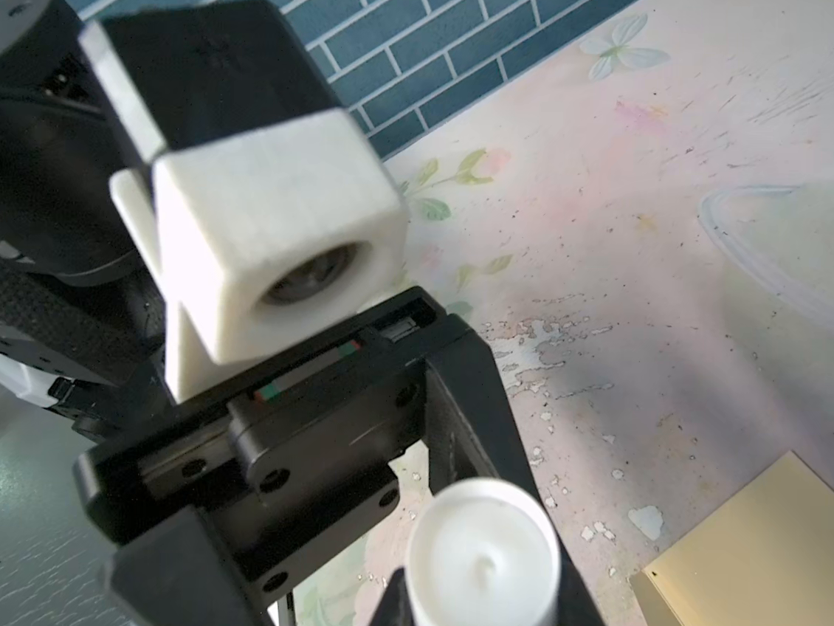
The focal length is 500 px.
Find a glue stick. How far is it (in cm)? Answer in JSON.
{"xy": [483, 547], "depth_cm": 7.5}
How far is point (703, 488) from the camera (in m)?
0.310
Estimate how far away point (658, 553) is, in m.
0.300
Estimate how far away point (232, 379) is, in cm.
13.0
